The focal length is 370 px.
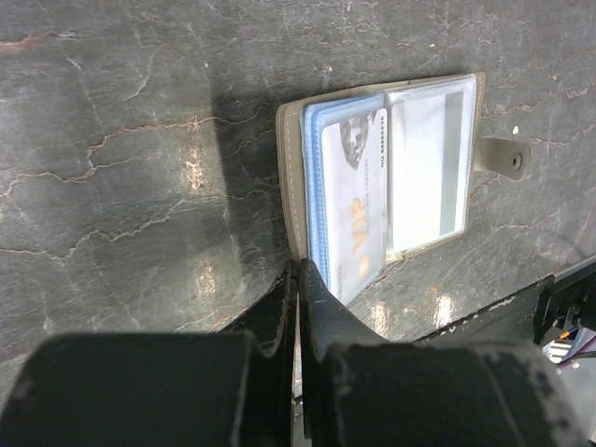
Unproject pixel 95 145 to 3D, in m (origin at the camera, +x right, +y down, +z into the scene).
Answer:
(-0.070, -0.027, 0.126)

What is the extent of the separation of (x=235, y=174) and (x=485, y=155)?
0.537ft

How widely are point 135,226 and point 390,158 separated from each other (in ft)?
0.41

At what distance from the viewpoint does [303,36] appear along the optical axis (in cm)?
15.6

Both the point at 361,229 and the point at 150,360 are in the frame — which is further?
the point at 361,229

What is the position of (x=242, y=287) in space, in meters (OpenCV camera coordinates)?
(-0.026, 0.031, 0.175)

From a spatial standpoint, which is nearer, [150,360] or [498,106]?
[150,360]

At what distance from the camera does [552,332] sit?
0.39 meters

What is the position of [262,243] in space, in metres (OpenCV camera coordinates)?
(-0.017, 0.009, 0.174)

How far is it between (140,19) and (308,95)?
7.2 centimetres

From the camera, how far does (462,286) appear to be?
0.28 meters

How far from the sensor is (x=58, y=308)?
0.13 m

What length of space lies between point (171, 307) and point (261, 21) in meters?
0.12

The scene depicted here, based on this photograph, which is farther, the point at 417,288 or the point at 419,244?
the point at 417,288

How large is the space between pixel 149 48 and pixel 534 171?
29.9cm

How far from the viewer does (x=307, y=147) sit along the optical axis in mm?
142

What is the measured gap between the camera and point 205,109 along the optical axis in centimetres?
14.2

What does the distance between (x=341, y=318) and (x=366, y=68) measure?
13.5cm

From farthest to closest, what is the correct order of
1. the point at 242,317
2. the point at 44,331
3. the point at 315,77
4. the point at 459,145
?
1. the point at 459,145
2. the point at 315,77
3. the point at 44,331
4. the point at 242,317

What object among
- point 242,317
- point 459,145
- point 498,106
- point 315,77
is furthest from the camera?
point 498,106

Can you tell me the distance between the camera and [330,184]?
15.4cm

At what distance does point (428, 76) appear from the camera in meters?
0.20

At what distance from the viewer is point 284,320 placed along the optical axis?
8.8cm
